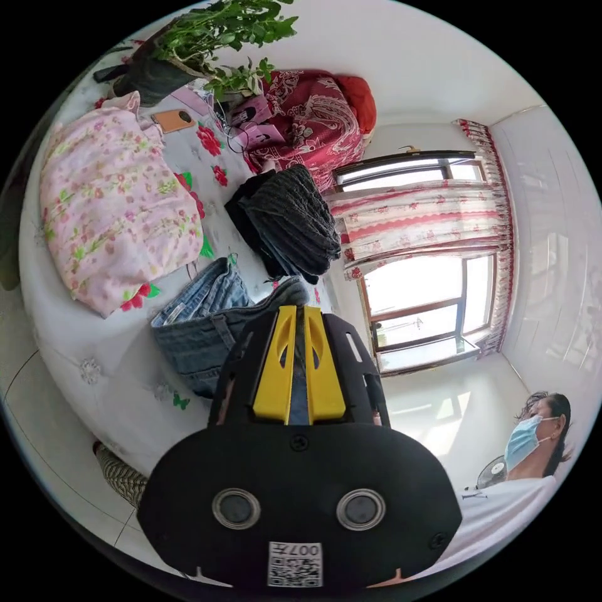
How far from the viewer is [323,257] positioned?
64.0 centimetres

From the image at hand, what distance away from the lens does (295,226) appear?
0.555 metres

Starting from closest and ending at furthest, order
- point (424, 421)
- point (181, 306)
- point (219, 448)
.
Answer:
point (219, 448) < point (181, 306) < point (424, 421)

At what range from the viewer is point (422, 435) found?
1676 millimetres

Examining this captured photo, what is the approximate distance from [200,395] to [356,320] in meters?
2.436

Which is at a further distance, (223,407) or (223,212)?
(223,212)

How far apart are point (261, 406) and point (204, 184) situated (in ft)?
2.216

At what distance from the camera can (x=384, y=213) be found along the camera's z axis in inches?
66.59

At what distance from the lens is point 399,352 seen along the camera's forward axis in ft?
8.954

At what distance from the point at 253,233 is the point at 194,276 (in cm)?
36.2

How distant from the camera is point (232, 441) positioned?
1.78 inches

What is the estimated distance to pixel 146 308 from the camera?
0.261m

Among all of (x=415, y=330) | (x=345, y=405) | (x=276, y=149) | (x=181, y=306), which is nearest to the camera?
(x=345, y=405)

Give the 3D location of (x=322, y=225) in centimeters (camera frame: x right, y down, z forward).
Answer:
(6.5, -28.0, 57.3)

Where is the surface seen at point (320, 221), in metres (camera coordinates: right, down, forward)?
(0.063, -0.306, 0.590)

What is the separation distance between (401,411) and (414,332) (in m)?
1.309

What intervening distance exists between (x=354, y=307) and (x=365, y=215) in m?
1.252

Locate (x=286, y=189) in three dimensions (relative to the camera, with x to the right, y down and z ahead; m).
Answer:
(-0.055, -0.399, 0.527)

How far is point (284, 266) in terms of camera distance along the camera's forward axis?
743mm

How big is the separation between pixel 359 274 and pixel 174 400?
2139mm

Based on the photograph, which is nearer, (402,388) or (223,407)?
(223,407)

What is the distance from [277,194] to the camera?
51.3 cm

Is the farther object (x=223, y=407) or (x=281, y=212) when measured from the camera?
(x=281, y=212)
